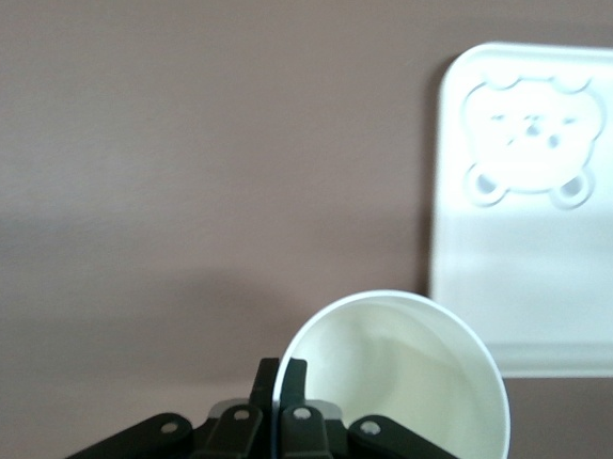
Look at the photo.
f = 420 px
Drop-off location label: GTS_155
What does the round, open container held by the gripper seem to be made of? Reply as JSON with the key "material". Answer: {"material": "plastic"}
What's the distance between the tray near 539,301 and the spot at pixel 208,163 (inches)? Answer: Approximately 9.6 inches.
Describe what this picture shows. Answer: A black gripper holds a white cup over a brownish-grey surface, next to a white rectangular tray with rounded corners.
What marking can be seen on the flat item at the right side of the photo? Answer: It has a raised outline of a cartoon bear on it.
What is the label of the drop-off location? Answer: The drop-off location label is GTS_155.
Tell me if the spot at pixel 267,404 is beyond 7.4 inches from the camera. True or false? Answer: False
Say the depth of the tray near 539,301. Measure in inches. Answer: Around 11.2 inches.
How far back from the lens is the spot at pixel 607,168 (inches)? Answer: Maybe 11.1 inches.
